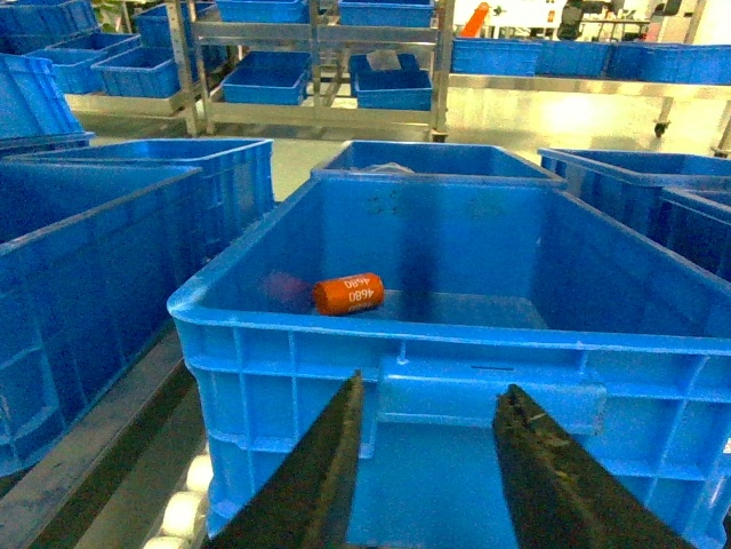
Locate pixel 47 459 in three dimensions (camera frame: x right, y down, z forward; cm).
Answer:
(-22.8, 12.1, 31.9)

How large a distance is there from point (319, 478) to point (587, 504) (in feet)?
0.128

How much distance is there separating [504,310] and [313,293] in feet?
0.833

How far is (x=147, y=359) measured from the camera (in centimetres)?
44.1

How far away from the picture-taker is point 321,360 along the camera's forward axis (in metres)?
0.221

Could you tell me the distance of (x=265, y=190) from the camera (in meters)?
0.992

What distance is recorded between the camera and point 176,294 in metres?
0.240

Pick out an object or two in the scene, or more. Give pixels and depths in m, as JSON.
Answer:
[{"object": "orange cap", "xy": [348, 293], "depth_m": 0.565}, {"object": "blue crate", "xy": [457, 344], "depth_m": 0.207}]

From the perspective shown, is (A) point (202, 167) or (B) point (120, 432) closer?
(B) point (120, 432)

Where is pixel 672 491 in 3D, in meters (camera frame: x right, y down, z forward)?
(0.156, 0.108, 0.239)

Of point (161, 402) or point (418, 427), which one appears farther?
point (161, 402)

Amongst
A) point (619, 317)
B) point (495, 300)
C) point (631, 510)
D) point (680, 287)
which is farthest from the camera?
point (495, 300)

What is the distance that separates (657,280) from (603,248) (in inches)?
3.76

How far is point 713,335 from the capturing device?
278mm

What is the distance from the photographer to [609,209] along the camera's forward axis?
0.698 m

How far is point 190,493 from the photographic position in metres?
0.327

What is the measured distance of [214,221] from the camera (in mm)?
727

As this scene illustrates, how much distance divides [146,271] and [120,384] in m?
0.139
